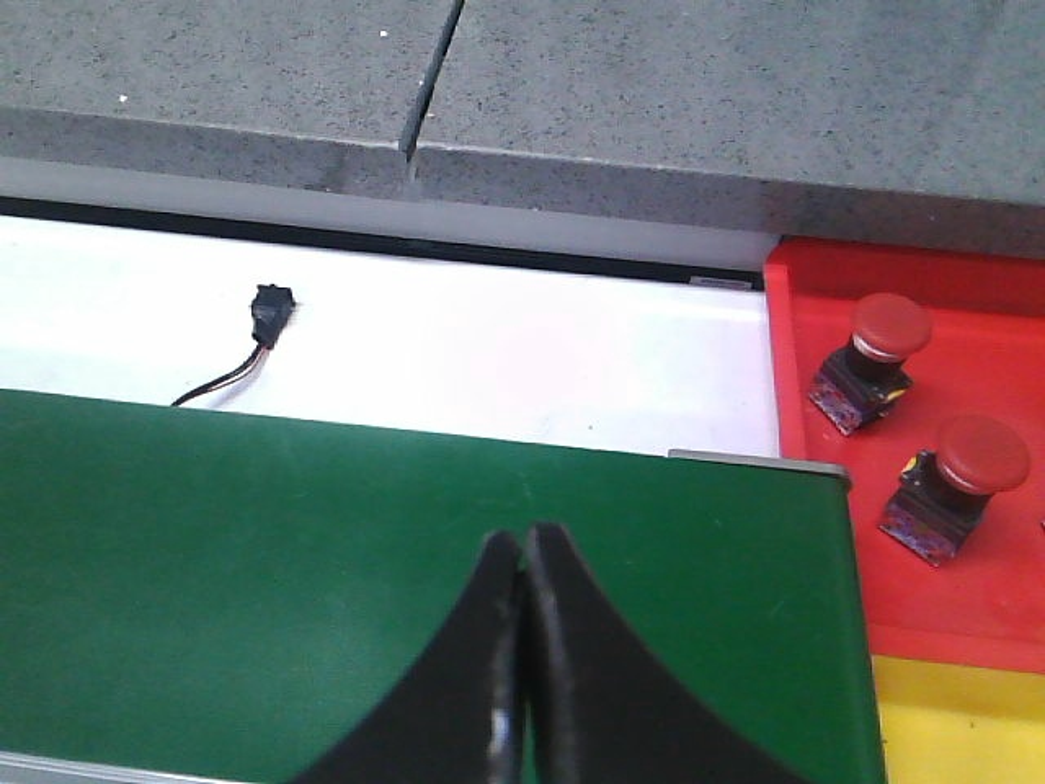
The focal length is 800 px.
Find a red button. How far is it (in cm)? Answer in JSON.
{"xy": [982, 456], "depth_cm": 34.6}
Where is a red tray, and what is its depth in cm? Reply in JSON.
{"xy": [973, 611], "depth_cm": 38.2}
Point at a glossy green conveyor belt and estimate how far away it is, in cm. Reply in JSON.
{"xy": [222, 580], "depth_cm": 31.7}
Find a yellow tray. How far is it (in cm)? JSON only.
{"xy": [959, 726], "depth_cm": 35.2}
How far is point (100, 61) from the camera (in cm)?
48.7
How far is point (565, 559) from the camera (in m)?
0.10
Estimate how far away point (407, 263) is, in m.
0.52
